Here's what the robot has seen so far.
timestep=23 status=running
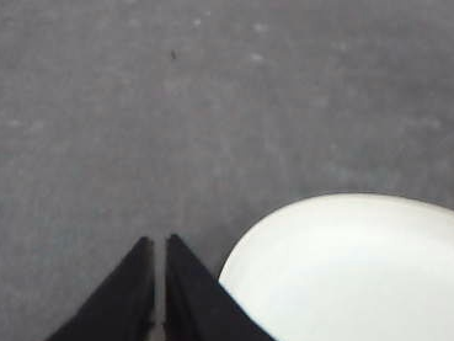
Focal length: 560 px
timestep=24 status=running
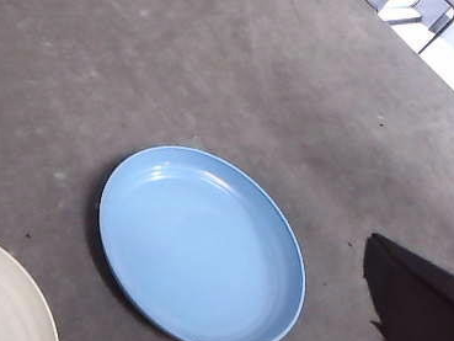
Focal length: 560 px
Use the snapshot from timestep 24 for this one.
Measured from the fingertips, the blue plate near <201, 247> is 386 mm away.
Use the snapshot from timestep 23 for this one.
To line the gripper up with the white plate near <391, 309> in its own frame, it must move 112 mm down.
